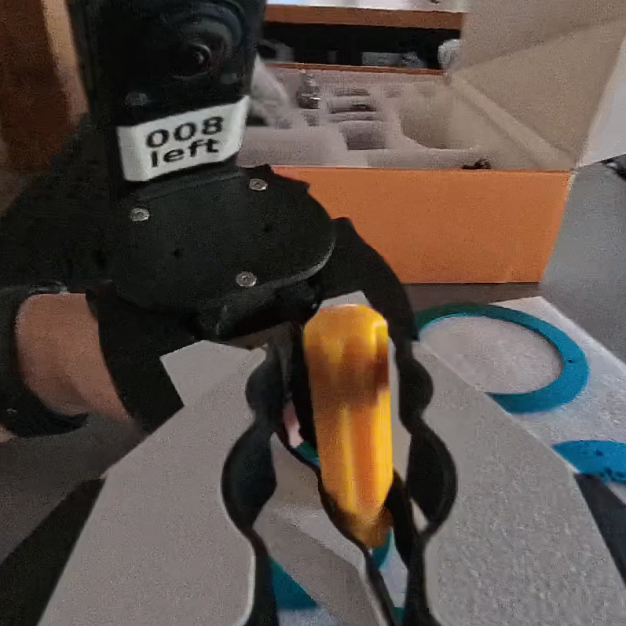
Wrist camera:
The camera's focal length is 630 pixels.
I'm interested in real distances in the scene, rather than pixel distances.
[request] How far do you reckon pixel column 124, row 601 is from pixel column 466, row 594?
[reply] around 4.1 cm
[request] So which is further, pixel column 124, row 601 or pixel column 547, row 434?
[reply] pixel column 547, row 434
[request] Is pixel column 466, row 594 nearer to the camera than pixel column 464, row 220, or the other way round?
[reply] pixel column 466, row 594
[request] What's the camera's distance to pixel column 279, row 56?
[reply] around 191.7 cm
